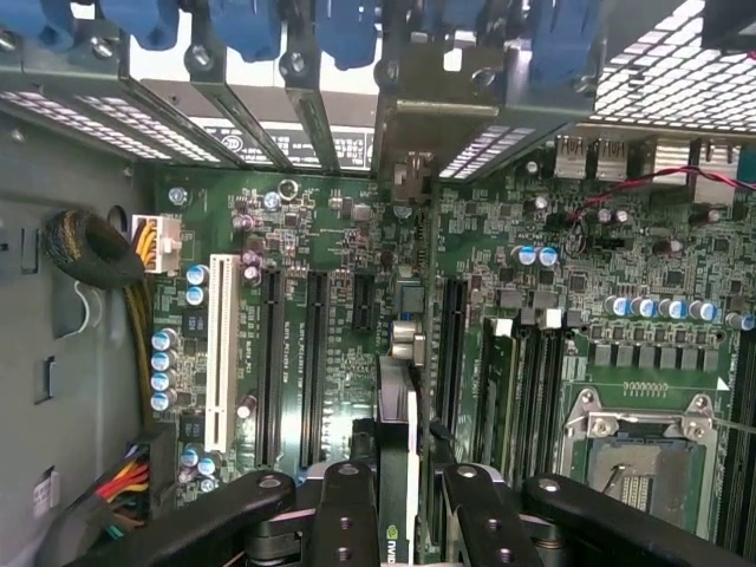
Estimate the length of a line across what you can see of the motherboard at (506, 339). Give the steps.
True size: about 27.3 cm
Endpoints: (155, 318), (738, 354)
Size in pixels = sqrt((738 - 155)^2 + (354 - 318)^2) = 584 px
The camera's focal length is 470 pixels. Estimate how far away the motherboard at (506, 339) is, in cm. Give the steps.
Depth = focal length * true size / size in pixels = 470 * 27.3 / 584 = 22.0 cm
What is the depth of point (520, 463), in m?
0.219
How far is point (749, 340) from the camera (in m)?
0.216
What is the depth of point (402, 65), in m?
0.099
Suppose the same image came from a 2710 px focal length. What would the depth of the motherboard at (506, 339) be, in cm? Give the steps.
Depth = focal length * true size / size in pixels = 2710 * 27.3 / 584 = 126.7 cm
